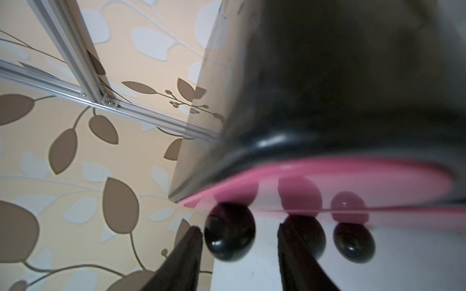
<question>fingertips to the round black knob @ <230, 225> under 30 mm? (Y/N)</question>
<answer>Y.</answer>
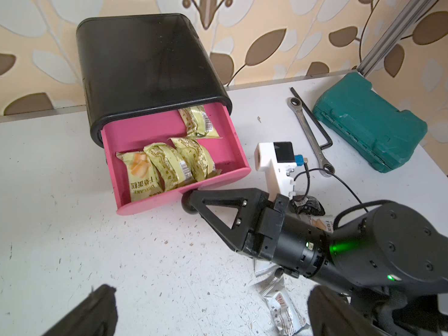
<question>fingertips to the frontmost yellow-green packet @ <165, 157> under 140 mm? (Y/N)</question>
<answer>N.</answer>
